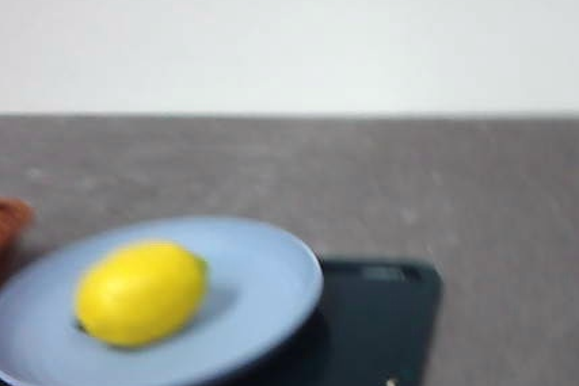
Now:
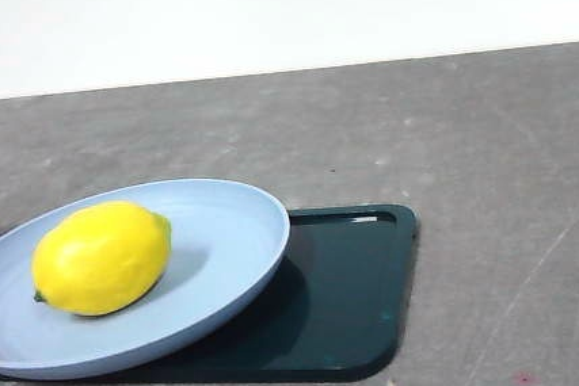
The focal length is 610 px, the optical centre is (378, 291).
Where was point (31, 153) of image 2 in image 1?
[73, 176]
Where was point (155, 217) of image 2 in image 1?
[194, 258]
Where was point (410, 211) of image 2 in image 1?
[434, 270]
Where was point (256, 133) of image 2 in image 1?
[290, 176]
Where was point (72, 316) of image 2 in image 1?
[106, 346]
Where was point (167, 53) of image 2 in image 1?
[210, 90]
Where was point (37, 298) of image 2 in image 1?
[74, 325]
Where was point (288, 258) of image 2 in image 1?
[314, 305]
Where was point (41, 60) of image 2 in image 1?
[89, 85]
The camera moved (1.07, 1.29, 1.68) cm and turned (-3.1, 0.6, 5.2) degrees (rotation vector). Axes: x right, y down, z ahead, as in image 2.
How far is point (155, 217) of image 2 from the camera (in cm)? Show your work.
Match in image 1: (194, 258)
Lens distortion: small
Without the rotation = (194, 258) rotated by (3.1, -0.6, -5.2) degrees = (183, 242)
Parallax in x = 183 - 155 = 28 px
Pixels from centre = 183 - 378 = -195 px
Depth = (focal length · move right - pixels from centre · move ahead) / parallax = (610 · 1.07 - (-195) · 1.68) / 28 = (652.7 - (-327.6)) / 28 = 980.3 / 28 = 35.0 cm
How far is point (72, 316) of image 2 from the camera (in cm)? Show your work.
Match in image 1: (106, 346)
Lens distortion: small
Without the rotation = (106, 346) rotated by (3.1, -0.6, -5.2) degrees = (104, 338)
Parallax in x = 104 - 72 = 32 px
Pixels from centre = 104 - 378 = -274 px
Depth = (focal length · move right - pixels from centre · move ahead) / parallax = (610 · 1.07 - (-274) · 1.68) / 32 = (652.7 - (-460.32)) / 32 = 1113.02 / 32 = 34.8 cm
